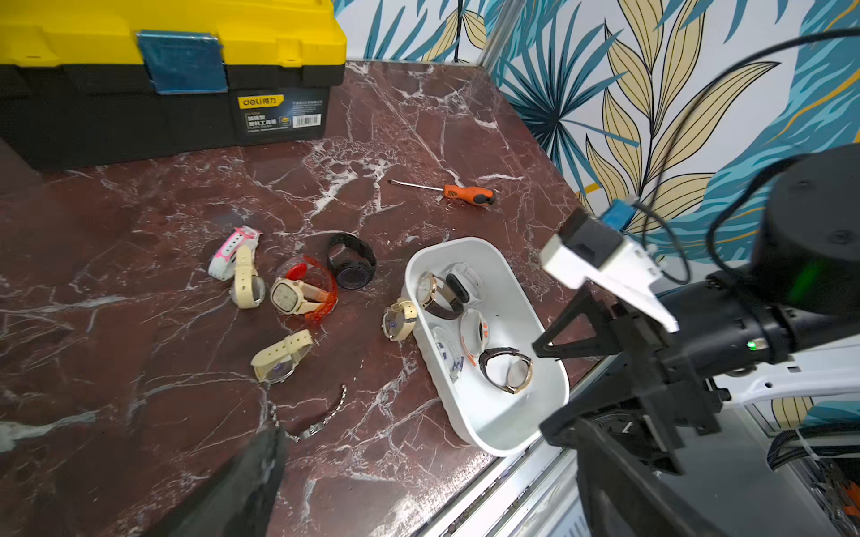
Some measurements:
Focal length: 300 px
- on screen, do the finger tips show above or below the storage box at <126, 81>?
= below
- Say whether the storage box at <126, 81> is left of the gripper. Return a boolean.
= true
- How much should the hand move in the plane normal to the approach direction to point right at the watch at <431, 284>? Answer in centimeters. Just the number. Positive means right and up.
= 0.3, -11.4
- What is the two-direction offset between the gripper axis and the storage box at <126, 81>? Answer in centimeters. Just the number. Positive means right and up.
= -29.3, 10.8
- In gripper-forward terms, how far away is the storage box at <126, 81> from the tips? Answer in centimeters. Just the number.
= 27.4
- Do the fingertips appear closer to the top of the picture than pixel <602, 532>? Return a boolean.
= true
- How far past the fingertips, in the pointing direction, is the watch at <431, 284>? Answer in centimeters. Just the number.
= 29.0
